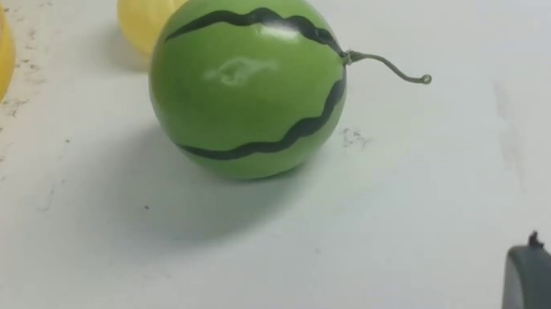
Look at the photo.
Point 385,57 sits 0.345 m from the camera.
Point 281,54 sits 0.254 m from the camera.
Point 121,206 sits 0.305 m from the camera.
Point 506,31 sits 0.344 m from the camera.
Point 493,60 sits 0.330 m from the camera.
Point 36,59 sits 0.389 m from the camera.
